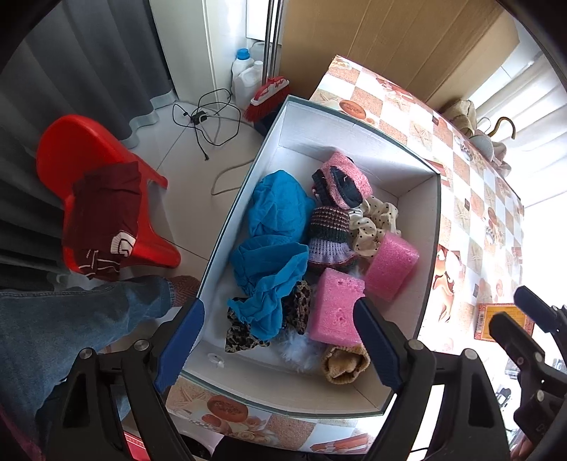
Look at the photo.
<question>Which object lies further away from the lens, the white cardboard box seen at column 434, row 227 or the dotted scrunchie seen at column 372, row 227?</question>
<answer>The dotted scrunchie is further.</answer>
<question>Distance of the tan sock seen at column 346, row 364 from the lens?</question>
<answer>7.3 inches, roughly.</answer>
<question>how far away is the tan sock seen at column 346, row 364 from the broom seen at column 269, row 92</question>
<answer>Around 35.3 inches, point to point.</answer>
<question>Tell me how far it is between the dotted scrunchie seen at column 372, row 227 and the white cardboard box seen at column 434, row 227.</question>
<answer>The distance is about 3.0 inches.</answer>
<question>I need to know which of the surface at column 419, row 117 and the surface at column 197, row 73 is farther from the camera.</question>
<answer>The surface at column 197, row 73 is more distant.</answer>
